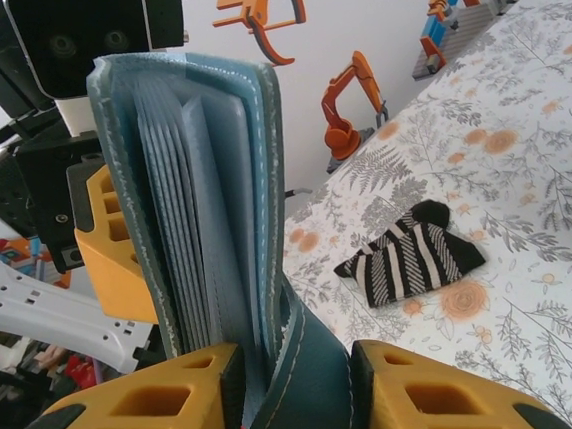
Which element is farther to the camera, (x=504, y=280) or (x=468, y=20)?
(x=468, y=20)

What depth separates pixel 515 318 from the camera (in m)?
0.35

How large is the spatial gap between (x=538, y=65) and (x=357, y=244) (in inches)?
13.71

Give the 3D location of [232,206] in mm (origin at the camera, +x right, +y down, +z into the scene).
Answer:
(-10, -1, 72)

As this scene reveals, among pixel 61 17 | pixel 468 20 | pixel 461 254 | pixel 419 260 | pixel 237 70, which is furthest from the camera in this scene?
pixel 468 20

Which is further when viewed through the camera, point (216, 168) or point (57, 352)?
point (57, 352)

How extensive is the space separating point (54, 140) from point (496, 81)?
59.4cm

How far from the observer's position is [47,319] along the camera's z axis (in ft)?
1.40

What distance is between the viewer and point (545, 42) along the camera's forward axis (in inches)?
21.53

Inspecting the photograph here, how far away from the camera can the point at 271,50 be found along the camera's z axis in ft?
2.21

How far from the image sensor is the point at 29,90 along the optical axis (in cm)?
21.3

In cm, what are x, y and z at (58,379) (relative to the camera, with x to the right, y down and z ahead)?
(-54.5, 39.5, 94.5)

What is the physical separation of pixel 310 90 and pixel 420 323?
47.2cm

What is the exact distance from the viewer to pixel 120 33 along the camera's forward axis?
0.15m

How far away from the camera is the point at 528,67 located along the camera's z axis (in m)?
0.54

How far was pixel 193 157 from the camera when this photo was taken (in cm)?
6.8

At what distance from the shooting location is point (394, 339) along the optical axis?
41.7 centimetres

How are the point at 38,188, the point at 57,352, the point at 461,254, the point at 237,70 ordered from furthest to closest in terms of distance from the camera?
the point at 57,352 → the point at 461,254 → the point at 38,188 → the point at 237,70

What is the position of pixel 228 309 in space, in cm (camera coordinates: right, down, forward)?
(-1.2, 1.9, 8.0)

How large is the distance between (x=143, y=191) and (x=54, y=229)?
127 millimetres

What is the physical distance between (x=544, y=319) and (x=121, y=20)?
0.37 metres

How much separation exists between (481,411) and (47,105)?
0.24 metres

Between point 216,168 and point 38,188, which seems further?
point 38,188
